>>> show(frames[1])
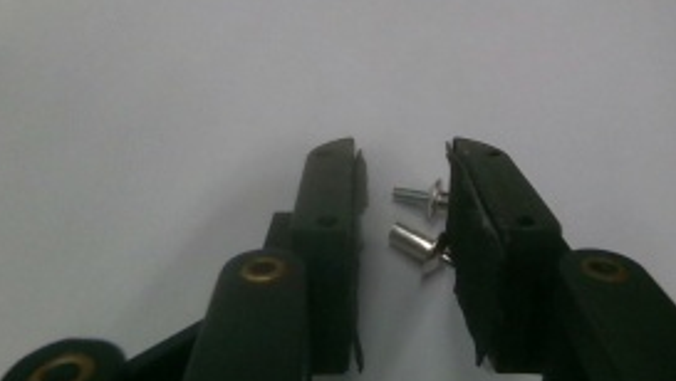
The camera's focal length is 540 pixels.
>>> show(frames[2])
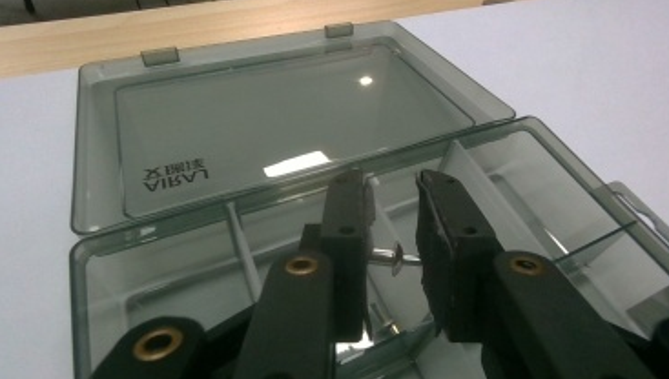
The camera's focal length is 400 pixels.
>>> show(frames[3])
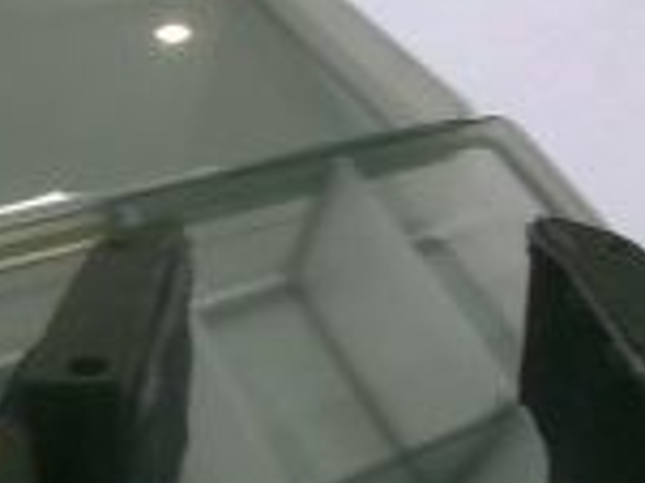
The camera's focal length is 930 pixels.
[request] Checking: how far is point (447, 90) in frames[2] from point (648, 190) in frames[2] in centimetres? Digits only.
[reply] 12.7
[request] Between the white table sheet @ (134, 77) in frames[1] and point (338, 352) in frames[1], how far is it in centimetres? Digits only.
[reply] 8.2
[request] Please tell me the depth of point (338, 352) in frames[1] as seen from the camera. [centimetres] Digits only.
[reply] 7.5
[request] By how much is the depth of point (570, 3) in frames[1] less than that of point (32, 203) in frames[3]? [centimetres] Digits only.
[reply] 4.6
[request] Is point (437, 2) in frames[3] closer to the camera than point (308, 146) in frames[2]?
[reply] no
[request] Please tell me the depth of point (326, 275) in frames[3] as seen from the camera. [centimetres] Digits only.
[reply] 20.5
